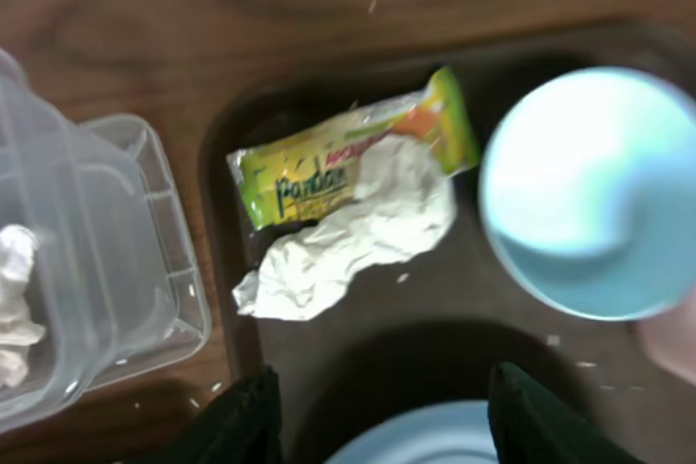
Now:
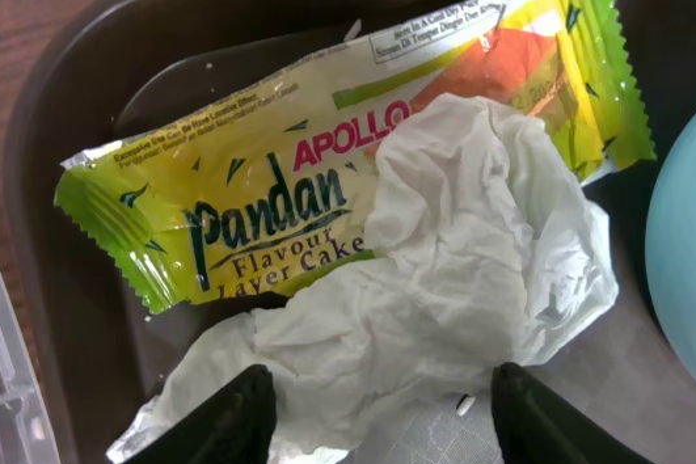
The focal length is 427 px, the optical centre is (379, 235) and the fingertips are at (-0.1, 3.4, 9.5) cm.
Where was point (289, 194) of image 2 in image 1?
[322, 176]
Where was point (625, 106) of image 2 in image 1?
[468, 143]
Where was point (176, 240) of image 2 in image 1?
[269, 194]
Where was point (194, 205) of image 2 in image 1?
[281, 178]
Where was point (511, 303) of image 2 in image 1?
[413, 221]
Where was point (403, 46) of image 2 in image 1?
[375, 112]
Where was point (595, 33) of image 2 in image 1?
[457, 112]
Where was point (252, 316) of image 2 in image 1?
[302, 230]
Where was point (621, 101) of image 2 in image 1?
[466, 140]
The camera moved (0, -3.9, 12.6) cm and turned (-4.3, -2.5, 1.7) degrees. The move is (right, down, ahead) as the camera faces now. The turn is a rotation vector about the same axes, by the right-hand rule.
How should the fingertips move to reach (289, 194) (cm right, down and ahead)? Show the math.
In image 1: (322, 176)
Lens distortion: small
With the camera's turn undone = (322, 176) rotated by (4.3, 2.5, -1.7) degrees = (338, 145)
Shift in x = 338 - 289 = 49 px
Pixels from centre = 338 - 379 = -41 px
Depth = (focal length * move right - pixels from centre * move ahead) / shift = (427 * 0 - (-41) * 12.6) / 49 = (0 - (-516.6)) / 49 = 516.6 / 49 = 10.5 cm
Right of the camera = (x - centre x) * depth / focal length = (289 - 379) * 10.5 / 427 = -2.2 cm
Down from the camera = (y - centre y) * depth / focal length = (194 - 235) * 10.5 / 427 = -1.0 cm
Offset = (right, down, depth) - fingertips = (-2.2, -1.0, 10.5) - (-0.1, 3.4, 9.5) = (-2.1, -4.4, 1.0) cm
Is that point where the fingertips would close? no
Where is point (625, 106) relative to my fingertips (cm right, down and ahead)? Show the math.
In image 1: (468, 143)
Lens distortion: small
With the camera's turn undone = (468, 143) rotated by (4.3, 2.5, -1.7) degrees = (486, 105)
Shift in x = 486 - 625 = -139 px
Pixels from centre = 486 - 379 = 107 px
Depth = (focal length * move right - pixels from centre * move ahead) / shift = (427 * 0 - 107 * 12.6) / (-139) = (0 - 1348.2) / (-139) = -1348.2 / (-139) = 9.7 cm
Right of the camera = (x - centre x) * depth / focal length = (625 - 379) * 9.7 / 427 = 5.6 cm
Down from the camera = (y - centre y) * depth / focal length = (106 - 235) * 9.7 / 427 = -2.9 cm
Offset = (right, down, depth) - fingertips = (5.6, -2.9, 9.7) - (-0.1, 3.4, 9.5) = (5.7, -6.3, 0.2) cm
Is that point where the fingertips would close? no
